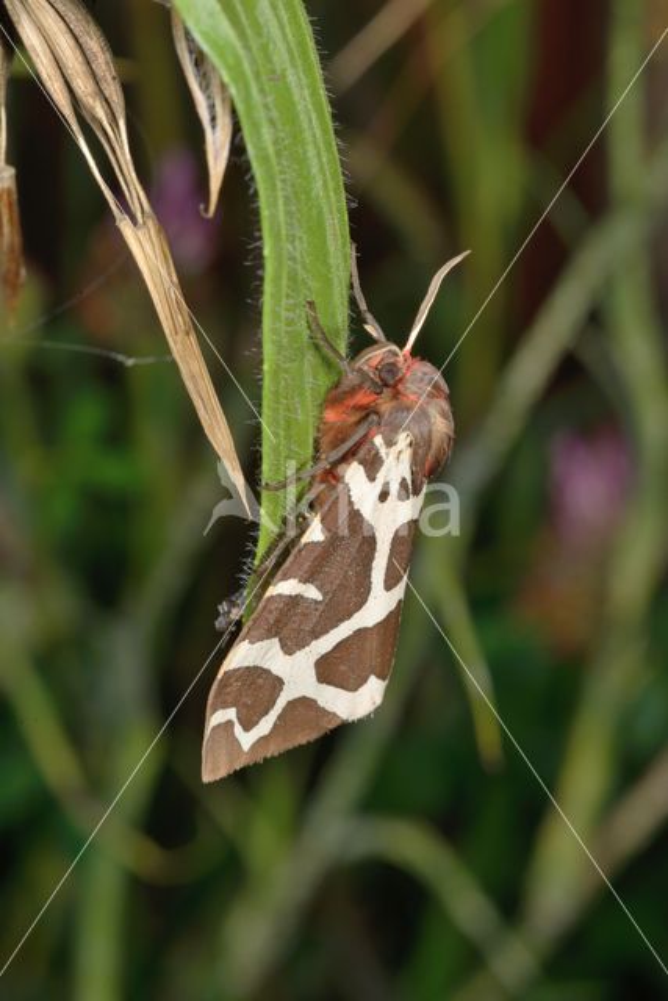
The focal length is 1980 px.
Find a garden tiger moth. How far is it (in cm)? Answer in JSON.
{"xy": [338, 559], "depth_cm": 14.4}
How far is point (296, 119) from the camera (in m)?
0.11
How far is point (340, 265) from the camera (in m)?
0.12
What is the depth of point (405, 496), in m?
0.15
